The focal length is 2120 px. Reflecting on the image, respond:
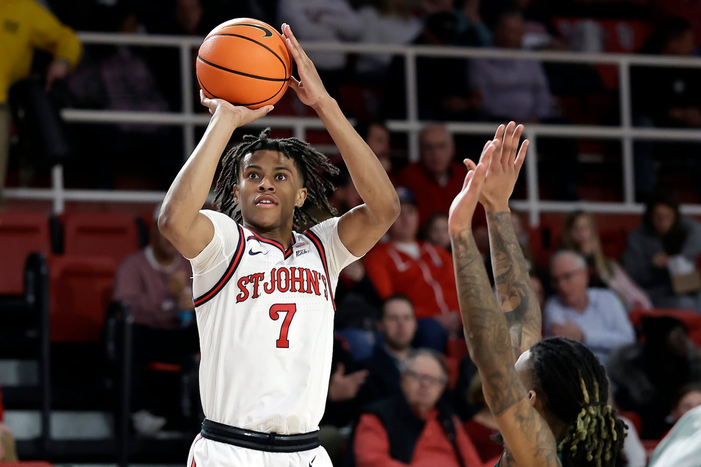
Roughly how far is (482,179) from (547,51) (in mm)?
13232

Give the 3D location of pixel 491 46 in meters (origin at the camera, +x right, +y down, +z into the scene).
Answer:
(1.29, -1.71, 19.41)

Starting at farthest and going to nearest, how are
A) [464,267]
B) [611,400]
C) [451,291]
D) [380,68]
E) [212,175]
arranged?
[380,68], [451,291], [611,400], [212,175], [464,267]

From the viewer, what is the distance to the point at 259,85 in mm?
7152

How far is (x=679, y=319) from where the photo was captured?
14.7 meters

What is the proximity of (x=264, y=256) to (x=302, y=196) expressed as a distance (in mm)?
471

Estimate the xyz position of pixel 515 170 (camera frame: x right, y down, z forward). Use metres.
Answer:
(0.53, -0.20, 6.84)

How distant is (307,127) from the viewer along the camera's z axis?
16.5 meters

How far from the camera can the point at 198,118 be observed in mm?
15406

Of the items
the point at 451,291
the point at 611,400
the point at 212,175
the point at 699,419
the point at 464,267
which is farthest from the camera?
the point at 451,291

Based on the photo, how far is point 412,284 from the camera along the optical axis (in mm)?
14664

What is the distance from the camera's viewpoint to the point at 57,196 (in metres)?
15.0

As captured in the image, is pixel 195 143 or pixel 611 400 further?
pixel 195 143

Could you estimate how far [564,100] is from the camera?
19.9 m

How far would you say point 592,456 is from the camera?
5.50 meters

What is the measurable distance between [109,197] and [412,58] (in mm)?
2885

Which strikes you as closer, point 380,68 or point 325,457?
point 325,457

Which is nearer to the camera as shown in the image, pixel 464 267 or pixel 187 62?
pixel 464 267

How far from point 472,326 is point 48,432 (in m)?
6.66

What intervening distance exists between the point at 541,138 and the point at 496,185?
39.7 ft

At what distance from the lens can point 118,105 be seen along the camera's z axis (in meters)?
16.4

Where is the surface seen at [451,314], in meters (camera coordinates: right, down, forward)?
(0.68, 0.55, 14.22)

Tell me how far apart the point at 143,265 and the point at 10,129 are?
280 centimetres
